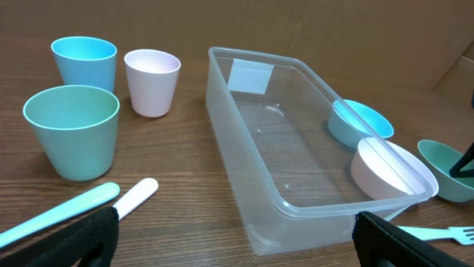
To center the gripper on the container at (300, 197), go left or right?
Going by the photo, right.

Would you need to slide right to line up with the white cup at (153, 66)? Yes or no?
no

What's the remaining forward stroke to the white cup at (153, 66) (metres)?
The white cup at (153, 66): 0.309 metres.

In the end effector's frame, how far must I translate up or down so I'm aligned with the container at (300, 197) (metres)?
Go 0.148 metres down.

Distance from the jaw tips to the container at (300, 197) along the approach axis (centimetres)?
18.4 centimetres along the approach axis.

